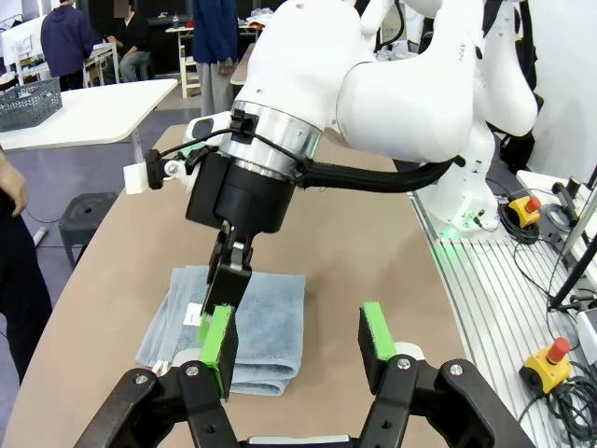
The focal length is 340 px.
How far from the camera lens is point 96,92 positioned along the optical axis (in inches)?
47.55

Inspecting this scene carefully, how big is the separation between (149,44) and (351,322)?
4.489 metres

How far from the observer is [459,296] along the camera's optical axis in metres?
0.662

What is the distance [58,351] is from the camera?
36.3cm

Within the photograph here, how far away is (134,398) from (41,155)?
3.528 meters

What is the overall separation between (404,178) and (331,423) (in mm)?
272

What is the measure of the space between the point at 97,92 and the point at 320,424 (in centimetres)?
148.7

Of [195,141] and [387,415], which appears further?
[195,141]

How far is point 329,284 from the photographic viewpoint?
1.616 feet

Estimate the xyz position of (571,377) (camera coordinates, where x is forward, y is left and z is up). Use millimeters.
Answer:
(458, -543, -289)

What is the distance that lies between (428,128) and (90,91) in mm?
1520

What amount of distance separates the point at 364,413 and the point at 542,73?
327.3cm

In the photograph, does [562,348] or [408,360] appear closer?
[408,360]

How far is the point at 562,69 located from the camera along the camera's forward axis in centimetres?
193.5

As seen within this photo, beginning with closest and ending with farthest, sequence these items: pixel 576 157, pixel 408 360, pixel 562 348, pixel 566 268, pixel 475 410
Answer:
pixel 475 410
pixel 408 360
pixel 562 348
pixel 566 268
pixel 576 157

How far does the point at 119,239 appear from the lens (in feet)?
1.764

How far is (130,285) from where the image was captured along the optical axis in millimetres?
464

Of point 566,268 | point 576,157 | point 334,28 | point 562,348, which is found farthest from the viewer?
point 576,157

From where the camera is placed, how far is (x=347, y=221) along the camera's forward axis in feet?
1.990

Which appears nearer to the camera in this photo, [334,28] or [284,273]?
[334,28]

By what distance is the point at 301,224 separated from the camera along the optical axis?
1.945ft

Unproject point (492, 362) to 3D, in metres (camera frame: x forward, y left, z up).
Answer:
(0.538, -0.375, -0.252)

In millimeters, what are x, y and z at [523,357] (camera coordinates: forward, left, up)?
(539, -459, -256)
